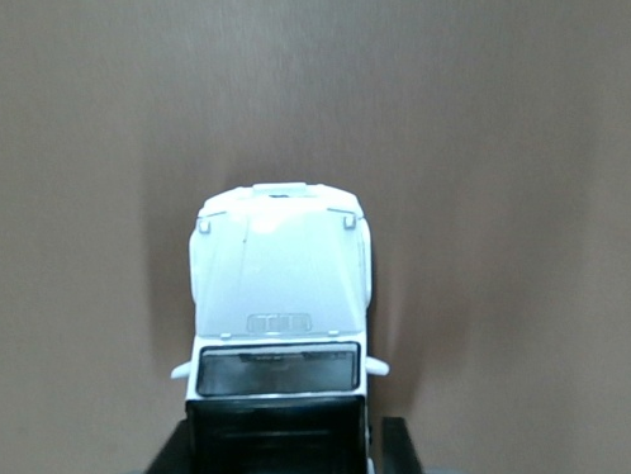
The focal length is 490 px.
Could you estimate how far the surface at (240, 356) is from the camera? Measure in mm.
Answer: approximately 131 millimetres
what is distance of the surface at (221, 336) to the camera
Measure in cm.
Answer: approximately 13.4 centimetres
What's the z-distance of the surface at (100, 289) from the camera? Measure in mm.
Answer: approximately 162 millimetres
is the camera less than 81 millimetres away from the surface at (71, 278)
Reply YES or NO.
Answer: NO
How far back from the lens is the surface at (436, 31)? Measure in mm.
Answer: approximately 154 millimetres
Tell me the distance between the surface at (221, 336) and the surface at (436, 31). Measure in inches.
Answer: approximately 4.4 inches
